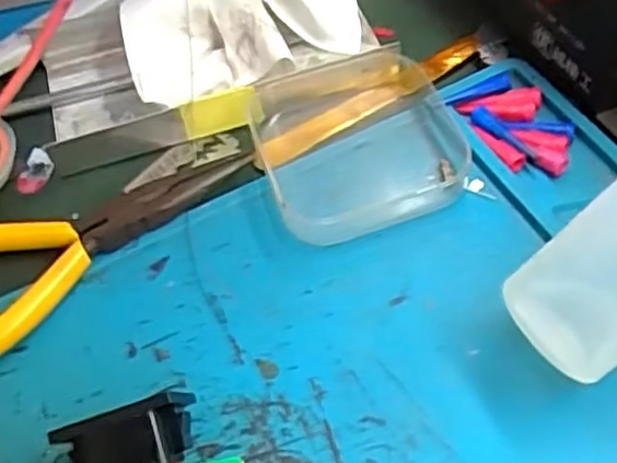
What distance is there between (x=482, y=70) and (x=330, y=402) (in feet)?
0.44

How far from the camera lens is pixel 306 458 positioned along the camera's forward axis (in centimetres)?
19.9

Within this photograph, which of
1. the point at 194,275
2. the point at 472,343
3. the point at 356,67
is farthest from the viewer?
the point at 356,67

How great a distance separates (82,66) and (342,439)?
18.3 centimetres

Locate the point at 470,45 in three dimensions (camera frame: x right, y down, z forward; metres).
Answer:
(0.060, -0.069, 0.277)

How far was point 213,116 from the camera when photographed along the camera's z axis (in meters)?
0.26

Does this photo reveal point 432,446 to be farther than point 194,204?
No

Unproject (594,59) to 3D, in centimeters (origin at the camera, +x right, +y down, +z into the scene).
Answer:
(9.1, -5.5, 23.5)

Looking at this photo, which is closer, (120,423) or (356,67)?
(120,423)

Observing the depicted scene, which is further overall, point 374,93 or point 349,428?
point 374,93

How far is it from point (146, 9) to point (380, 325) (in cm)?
15.4

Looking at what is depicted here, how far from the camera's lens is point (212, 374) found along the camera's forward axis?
0.21m

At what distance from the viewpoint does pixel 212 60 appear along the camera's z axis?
28.9 centimetres

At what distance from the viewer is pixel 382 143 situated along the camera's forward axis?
256 millimetres

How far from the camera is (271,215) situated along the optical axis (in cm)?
24.6

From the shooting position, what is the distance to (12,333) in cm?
22.3

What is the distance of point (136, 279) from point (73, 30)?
117mm

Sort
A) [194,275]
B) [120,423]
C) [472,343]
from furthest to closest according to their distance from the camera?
1. [194,275]
2. [472,343]
3. [120,423]

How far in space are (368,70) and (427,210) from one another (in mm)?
59

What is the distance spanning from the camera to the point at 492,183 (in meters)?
0.24

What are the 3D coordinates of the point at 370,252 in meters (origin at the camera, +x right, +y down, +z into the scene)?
(0.019, 0.006, 0.234)

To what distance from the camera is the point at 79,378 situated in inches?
8.69

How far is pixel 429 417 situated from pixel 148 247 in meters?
0.10
